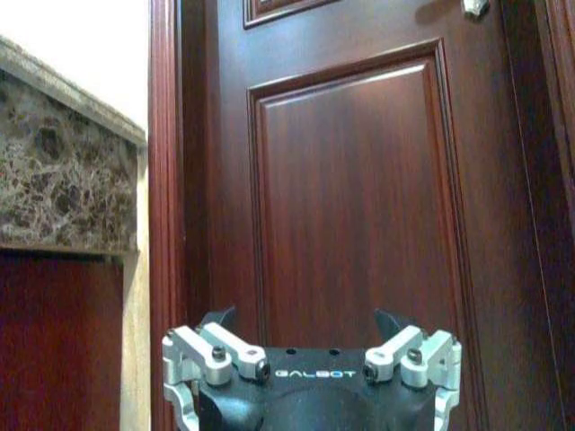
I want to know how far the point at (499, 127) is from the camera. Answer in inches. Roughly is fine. 24 inches
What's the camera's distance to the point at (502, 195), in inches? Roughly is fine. 23 inches
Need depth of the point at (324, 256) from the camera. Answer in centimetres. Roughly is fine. 67 centimetres
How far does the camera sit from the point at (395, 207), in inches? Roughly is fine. 25 inches
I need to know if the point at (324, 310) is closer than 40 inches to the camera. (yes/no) yes
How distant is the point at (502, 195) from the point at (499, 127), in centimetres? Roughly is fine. 11 centimetres
